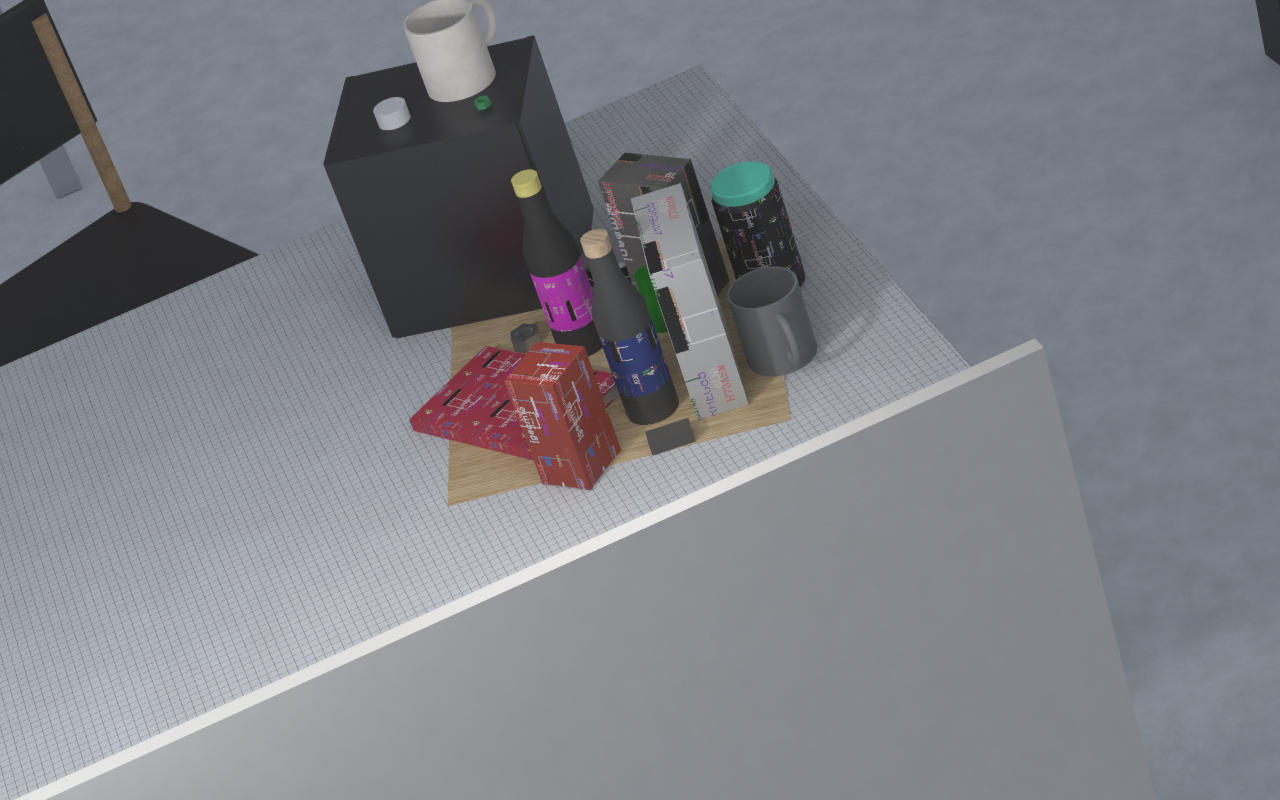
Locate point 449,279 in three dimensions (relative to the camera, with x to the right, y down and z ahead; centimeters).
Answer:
(-22.3, -14.1, 353.5)

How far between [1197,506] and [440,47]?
1.425 m

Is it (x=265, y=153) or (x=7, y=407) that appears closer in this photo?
(x=7, y=407)

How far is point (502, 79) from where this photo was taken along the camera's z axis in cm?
349.9

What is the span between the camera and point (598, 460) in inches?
127.65

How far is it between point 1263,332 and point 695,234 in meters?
1.589

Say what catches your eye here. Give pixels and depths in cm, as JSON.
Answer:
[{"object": "bottle", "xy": [628, 336], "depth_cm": 323.6}]

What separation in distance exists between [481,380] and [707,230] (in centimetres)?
30.8

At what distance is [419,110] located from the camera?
11.466 ft

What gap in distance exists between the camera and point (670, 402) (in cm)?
330.0

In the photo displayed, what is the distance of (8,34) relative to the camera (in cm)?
467.2

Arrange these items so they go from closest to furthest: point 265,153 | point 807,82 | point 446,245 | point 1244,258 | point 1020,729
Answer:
1. point 1020,729
2. point 446,245
3. point 1244,258
4. point 807,82
5. point 265,153

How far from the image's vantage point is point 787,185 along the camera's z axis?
362.4 cm

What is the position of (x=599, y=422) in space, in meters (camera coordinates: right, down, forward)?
(-0.043, 0.024, 3.237)

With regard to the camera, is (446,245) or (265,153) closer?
(446,245)

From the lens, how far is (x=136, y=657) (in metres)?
3.225

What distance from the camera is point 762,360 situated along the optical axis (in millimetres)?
3302

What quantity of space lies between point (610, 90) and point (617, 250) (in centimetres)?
222.3
